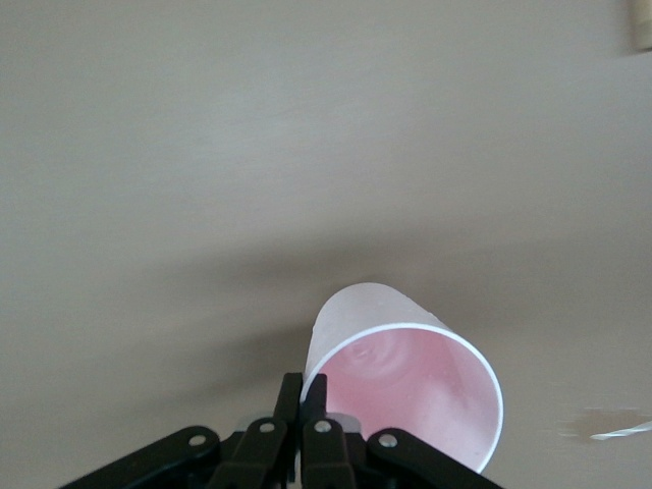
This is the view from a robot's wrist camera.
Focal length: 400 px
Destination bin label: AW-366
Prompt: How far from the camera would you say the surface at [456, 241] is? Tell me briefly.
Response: Close to 283 mm.

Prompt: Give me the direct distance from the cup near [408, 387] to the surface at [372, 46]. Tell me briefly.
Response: About 214 mm apart.

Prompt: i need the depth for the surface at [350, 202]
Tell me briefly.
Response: The depth is 272 mm.

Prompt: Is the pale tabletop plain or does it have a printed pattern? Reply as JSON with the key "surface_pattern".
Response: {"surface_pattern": "plain"}

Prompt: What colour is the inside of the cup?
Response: Pink

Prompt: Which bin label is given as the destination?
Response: The destination bin label is AW-366.

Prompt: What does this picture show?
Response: A black gripper is at the rim of a cup lying on its side on a plain pale surface, with small parts of other objects at the right edge.

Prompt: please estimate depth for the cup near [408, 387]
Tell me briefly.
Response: 220 mm or so.

